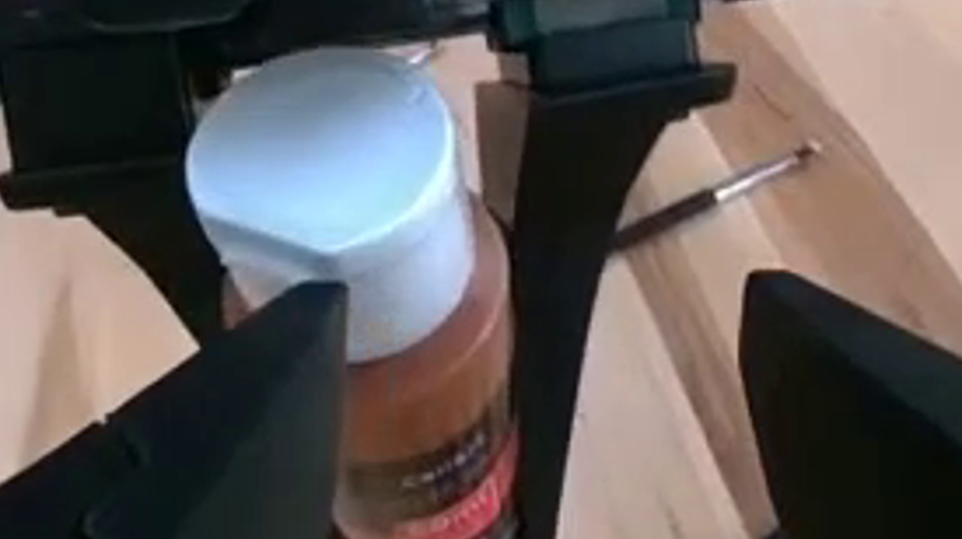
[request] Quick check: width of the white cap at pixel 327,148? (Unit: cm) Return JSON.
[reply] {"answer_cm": 2.5}
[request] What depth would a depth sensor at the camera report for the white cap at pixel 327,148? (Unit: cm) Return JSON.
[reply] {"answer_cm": 11.0}
